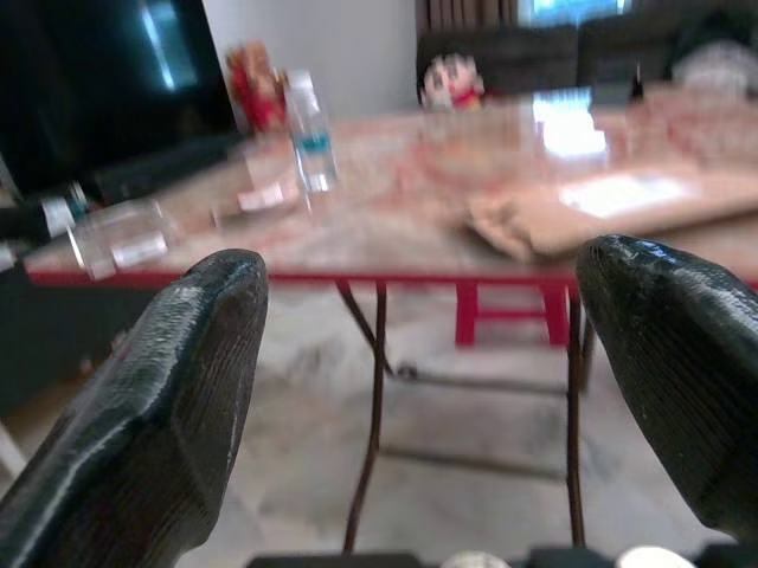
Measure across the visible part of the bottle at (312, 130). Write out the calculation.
Real span ≈ 4.9 cm
Edge pixels: (292, 134), (328, 127)
Span in pixels = √((328 − 292)² + (134 − 127)²) = 37 px
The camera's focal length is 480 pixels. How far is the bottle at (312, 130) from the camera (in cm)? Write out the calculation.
Distance from the camera = focal length × real span / span in pixels = 480 × 4.9 / 37 = 63.6 cm
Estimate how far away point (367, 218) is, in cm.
50.3
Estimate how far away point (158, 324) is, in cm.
6.4
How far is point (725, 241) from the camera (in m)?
0.344
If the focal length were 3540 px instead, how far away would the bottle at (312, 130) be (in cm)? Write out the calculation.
Distance from the camera = focal length × real span / span in pixels = 3540 × 4.9 / 37 = 468.8 cm
